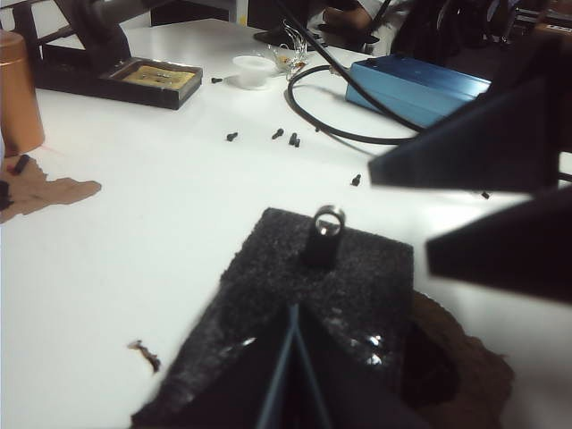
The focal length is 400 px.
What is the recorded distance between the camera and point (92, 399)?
0.14 metres

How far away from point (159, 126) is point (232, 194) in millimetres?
109

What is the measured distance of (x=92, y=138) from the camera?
0.29m

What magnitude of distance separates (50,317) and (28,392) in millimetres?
33

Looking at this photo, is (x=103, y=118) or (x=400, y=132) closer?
(x=103, y=118)

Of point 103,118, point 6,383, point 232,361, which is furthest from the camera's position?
point 103,118

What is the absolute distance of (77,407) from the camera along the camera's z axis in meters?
0.14

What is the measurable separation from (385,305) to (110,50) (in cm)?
33.7

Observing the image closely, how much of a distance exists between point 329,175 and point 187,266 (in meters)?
0.13

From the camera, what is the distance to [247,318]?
13.3 cm

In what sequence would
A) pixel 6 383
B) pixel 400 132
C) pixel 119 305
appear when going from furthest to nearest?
pixel 400 132, pixel 119 305, pixel 6 383

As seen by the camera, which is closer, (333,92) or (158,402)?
(158,402)

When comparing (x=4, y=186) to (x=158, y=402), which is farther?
(x=4, y=186)

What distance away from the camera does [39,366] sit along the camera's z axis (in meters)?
0.15

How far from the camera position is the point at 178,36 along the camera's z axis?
551 mm

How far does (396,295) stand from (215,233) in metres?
0.11

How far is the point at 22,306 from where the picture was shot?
6.67 inches

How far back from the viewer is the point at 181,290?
0.608 ft

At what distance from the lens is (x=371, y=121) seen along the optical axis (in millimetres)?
379

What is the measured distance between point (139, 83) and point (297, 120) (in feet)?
0.44

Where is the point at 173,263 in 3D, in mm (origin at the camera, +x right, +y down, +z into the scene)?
(-59, 23, 199)

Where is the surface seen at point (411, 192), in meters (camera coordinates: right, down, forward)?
(0.081, -0.016, 0.279)

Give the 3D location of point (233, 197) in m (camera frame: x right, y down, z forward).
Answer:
(-0.037, -0.011, 0.250)
